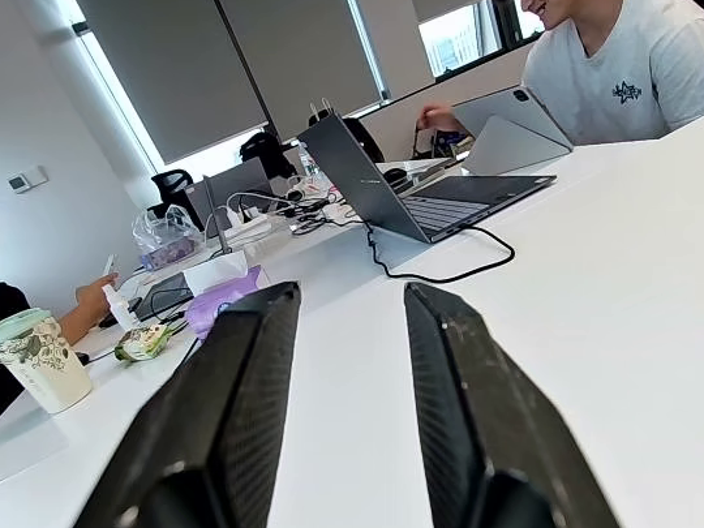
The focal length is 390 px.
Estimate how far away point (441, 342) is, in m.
0.069
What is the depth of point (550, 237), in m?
0.483
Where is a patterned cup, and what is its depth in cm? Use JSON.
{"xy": [31, 363], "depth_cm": 53.1}
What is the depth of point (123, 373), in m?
0.636
